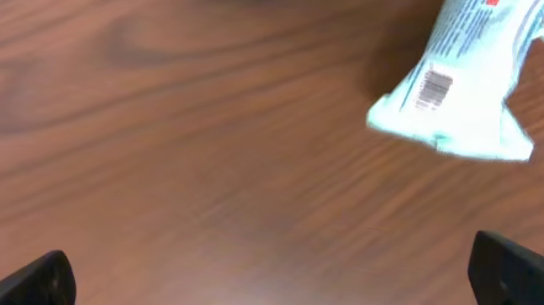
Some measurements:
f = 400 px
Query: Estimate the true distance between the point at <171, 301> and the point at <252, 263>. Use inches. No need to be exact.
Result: 2
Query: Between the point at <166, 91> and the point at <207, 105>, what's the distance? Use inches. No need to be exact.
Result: 1
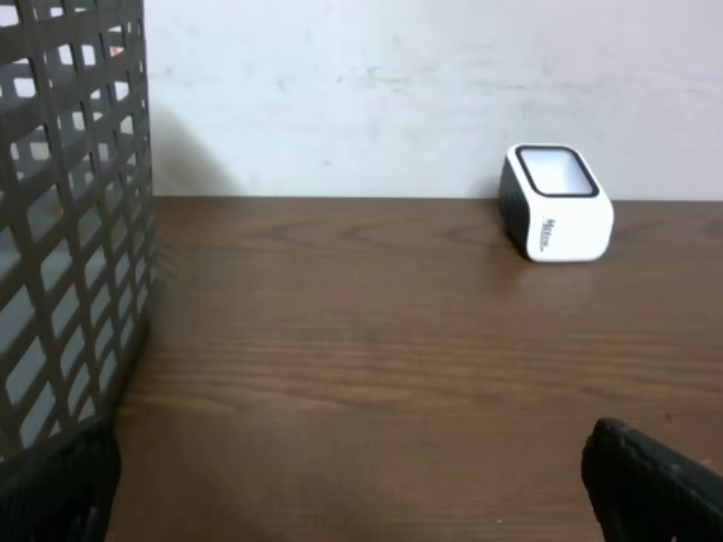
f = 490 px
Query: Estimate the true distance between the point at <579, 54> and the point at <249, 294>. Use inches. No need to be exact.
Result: 18
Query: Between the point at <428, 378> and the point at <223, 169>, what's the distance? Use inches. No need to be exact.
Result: 15
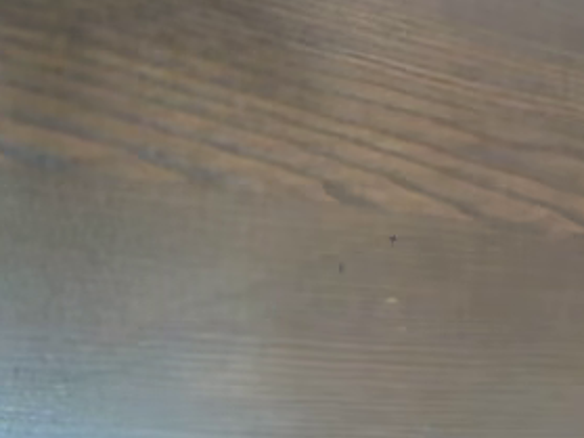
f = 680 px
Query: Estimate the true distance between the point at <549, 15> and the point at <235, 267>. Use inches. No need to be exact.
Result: 11
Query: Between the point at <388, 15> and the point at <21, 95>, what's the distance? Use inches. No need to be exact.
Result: 9
